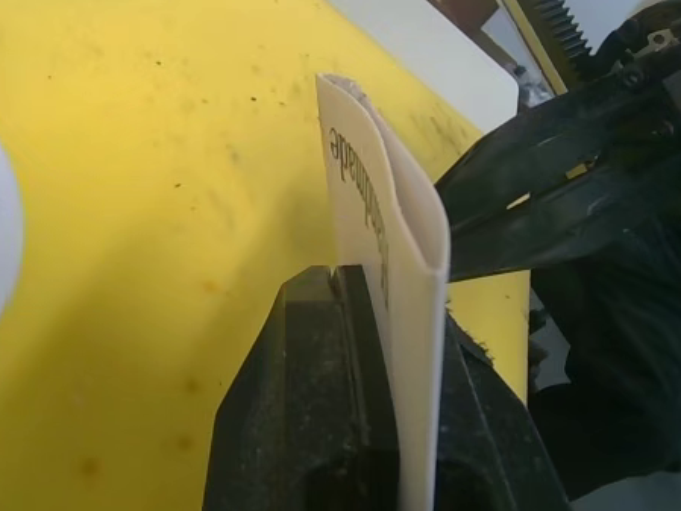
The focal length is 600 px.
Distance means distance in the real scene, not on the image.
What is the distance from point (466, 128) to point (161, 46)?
0.200 metres

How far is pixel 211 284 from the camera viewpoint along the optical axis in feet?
0.554

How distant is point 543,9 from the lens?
6.46 inches

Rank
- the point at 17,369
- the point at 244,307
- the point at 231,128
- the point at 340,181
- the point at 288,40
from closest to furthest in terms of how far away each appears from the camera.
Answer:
the point at 340,181, the point at 17,369, the point at 244,307, the point at 231,128, the point at 288,40

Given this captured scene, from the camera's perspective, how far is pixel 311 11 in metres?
0.328

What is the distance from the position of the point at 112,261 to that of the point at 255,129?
0.310 ft

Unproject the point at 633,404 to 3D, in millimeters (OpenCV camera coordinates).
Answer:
(421, 214, 893)

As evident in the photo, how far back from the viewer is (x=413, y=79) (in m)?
0.358

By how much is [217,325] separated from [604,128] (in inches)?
4.23

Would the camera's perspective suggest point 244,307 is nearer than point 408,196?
No

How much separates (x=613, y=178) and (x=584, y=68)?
0.042m

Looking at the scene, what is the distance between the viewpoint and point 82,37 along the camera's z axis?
196mm

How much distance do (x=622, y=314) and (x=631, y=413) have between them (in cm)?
15.2

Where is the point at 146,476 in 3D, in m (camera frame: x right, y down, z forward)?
(-0.041, 0.047, 0.124)

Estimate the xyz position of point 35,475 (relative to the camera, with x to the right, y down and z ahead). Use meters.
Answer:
(-0.058, 0.042, 0.111)

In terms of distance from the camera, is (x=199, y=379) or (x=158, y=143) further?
(x=158, y=143)

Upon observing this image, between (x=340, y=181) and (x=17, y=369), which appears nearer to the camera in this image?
(x=340, y=181)

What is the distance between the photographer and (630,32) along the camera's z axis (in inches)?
6.34

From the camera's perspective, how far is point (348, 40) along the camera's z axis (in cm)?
33.4

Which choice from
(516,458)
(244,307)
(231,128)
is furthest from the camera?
(231,128)

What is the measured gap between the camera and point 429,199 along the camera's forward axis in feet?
0.208

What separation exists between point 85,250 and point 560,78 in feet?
0.445

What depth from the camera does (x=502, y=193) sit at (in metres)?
0.131
